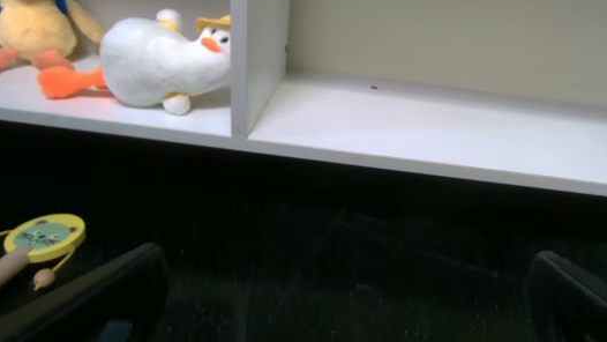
The rattle is placed, relative to the white plush duck at (160,68), to the left in this shot.
With respect to the yellow plush duck at (35,35), the fingertips show up on the right side of the frame.
Looking at the image, the rattle is positioned relative to the yellow plush duck at (35,35) in this vertical direction: down.
